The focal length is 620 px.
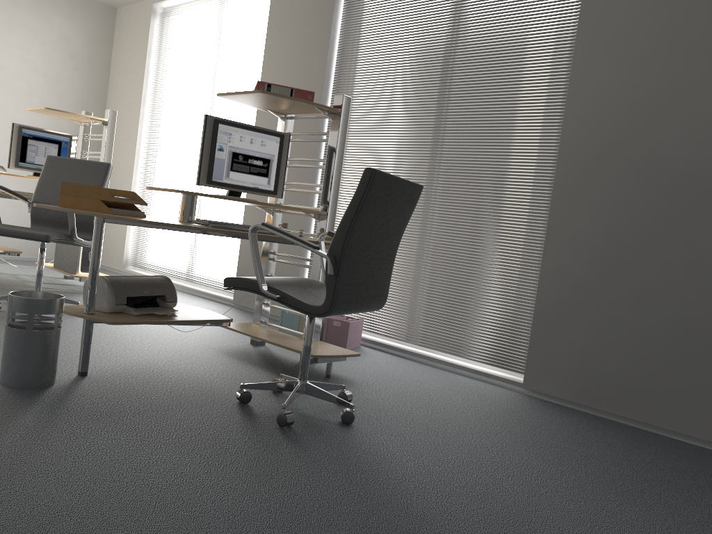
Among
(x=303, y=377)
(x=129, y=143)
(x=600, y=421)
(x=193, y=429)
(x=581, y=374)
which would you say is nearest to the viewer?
(x=193, y=429)

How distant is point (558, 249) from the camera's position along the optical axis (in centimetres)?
351

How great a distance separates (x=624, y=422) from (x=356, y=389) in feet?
4.62

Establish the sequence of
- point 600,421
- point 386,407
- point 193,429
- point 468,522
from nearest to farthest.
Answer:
1. point 468,522
2. point 193,429
3. point 386,407
4. point 600,421

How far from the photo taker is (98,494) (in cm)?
168

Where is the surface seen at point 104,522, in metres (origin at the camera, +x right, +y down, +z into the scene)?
(-0.63, 0.64, 1.54)

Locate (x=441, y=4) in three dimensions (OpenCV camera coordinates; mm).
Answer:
(586, -1792, 4210)

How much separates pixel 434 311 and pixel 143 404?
2.18 meters

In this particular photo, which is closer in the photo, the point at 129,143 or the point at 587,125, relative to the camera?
the point at 587,125

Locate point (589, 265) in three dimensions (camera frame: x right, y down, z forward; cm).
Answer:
(129, -1, 339)

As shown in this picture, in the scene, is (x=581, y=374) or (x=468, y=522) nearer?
(x=468, y=522)

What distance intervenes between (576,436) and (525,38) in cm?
238

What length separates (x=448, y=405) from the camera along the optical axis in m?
3.09

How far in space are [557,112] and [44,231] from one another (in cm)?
320

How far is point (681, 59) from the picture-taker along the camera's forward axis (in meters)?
3.14

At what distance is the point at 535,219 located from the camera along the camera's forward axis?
3.69 m

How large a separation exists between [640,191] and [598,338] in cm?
81

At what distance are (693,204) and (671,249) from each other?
24 cm

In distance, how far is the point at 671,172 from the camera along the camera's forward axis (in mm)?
3142

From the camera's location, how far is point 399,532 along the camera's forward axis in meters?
1.69

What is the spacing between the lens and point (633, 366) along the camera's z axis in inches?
127

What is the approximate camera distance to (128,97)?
6862mm
